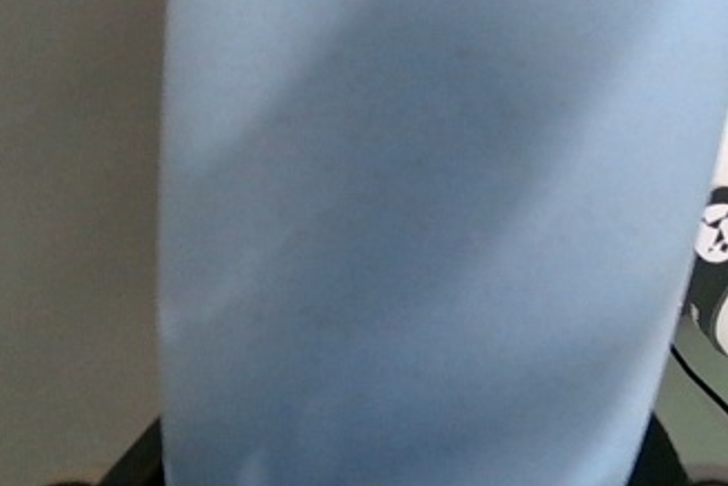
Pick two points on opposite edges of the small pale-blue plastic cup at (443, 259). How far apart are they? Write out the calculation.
Physical size ≈ 6.5 cm
Edges: (159, 246), (689, 271)
Size in pixels = √((689 − 159)² + (271 − 246)²) = 531 px
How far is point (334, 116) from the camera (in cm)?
8.5
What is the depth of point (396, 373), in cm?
9.4
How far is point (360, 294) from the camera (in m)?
0.09
